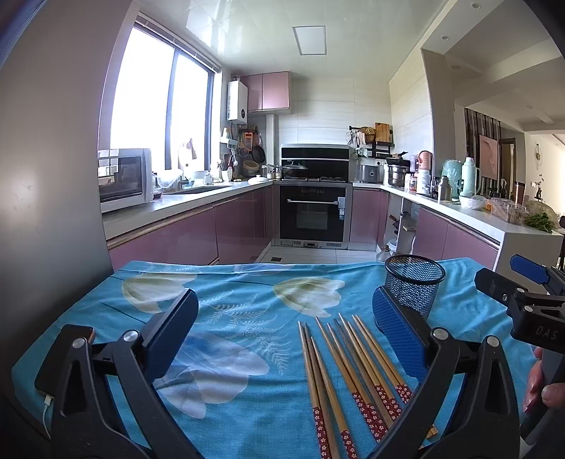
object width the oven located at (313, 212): 888 mm
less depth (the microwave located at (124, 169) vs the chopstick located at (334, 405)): the chopstick
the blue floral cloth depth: 178 mm
